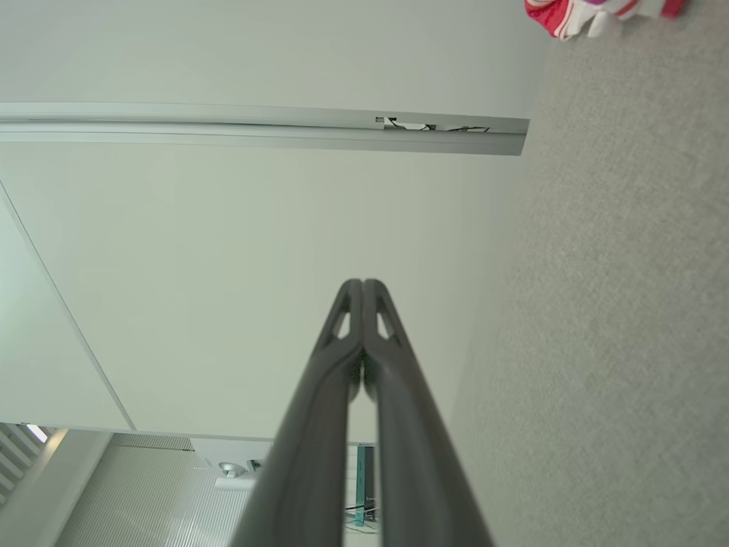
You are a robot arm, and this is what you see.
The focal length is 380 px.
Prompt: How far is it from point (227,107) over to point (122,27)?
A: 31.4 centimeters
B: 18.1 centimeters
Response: B

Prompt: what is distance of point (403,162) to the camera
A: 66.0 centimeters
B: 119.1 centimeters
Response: A

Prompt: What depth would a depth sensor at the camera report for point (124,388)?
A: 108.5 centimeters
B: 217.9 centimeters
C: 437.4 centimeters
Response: A

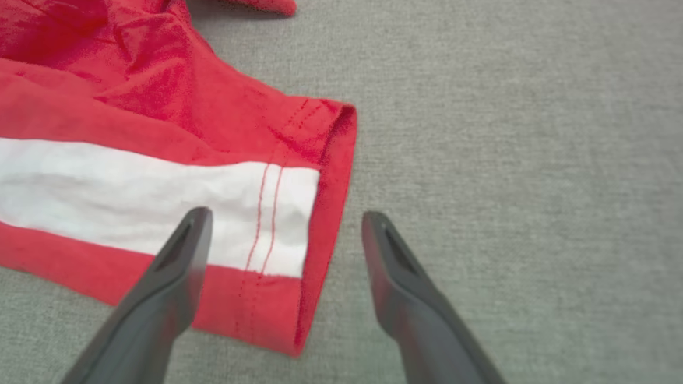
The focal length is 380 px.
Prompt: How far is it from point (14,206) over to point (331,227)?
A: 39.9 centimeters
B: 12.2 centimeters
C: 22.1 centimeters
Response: B

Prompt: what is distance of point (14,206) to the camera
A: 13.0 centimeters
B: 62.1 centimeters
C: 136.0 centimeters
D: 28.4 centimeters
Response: A

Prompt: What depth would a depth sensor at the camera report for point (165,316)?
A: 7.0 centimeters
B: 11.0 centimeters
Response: A

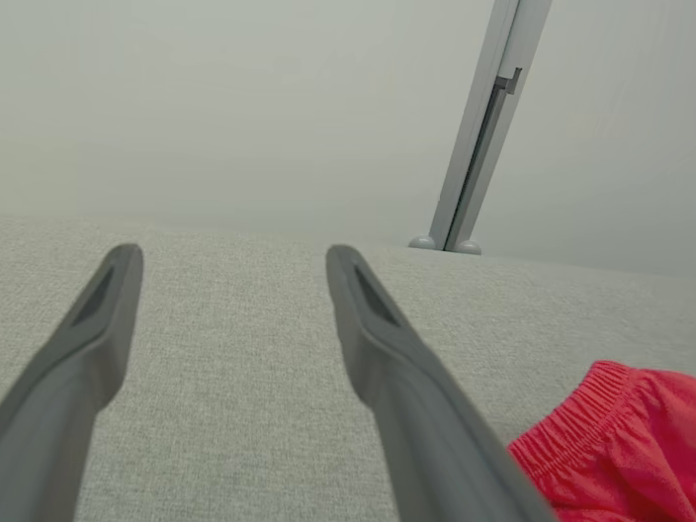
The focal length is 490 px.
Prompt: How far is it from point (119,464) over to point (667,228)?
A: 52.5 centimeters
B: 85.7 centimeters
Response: B

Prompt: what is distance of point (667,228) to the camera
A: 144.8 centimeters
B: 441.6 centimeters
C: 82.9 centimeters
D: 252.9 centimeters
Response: C

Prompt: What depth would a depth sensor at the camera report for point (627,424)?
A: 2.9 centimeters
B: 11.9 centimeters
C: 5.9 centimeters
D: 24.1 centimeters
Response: D

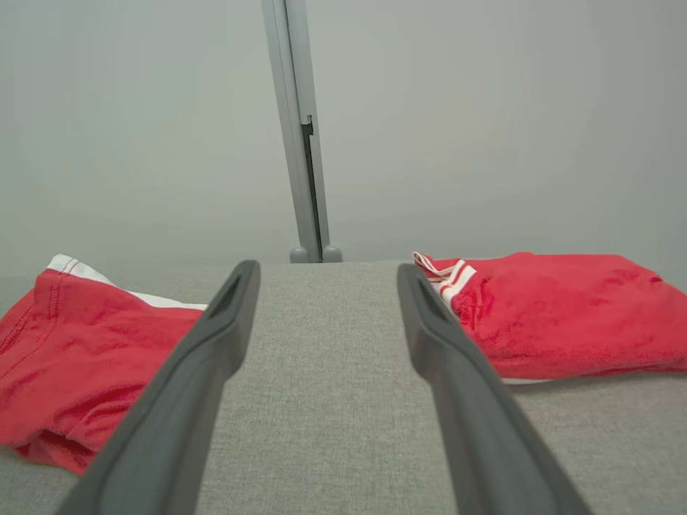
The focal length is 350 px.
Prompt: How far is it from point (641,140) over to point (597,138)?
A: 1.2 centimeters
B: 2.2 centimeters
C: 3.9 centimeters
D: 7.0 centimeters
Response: D

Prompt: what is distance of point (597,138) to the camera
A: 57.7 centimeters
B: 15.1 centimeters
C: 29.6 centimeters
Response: A

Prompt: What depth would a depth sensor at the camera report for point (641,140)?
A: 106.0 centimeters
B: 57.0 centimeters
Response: B

